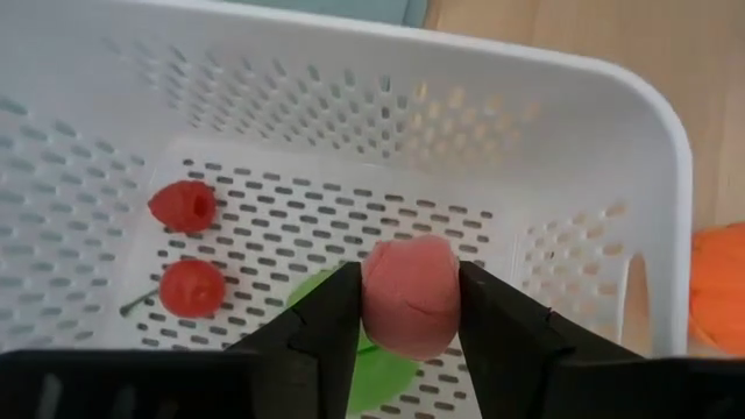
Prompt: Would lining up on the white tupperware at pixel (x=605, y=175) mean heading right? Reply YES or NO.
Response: YES

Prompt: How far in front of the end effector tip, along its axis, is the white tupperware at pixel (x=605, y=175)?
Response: Close to 1.2 cm.

